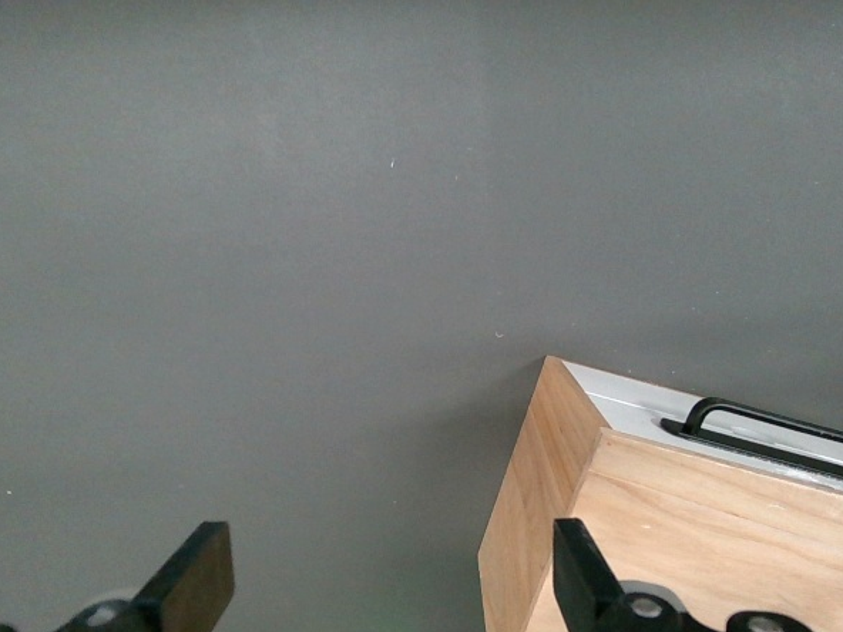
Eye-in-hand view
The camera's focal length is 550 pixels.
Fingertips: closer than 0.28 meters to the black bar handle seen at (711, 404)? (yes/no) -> no
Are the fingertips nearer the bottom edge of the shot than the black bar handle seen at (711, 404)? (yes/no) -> yes
